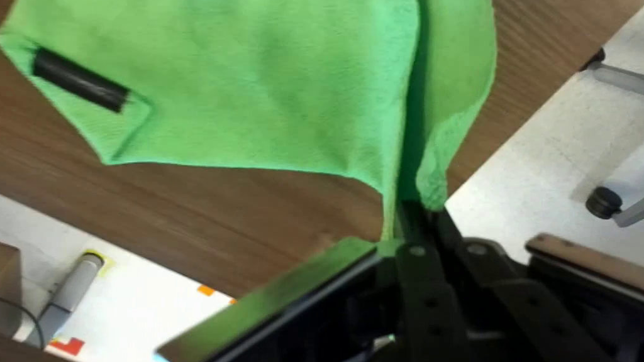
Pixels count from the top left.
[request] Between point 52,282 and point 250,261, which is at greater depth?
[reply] point 52,282
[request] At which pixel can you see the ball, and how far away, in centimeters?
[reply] Not in view.
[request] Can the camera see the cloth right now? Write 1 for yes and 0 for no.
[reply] 1
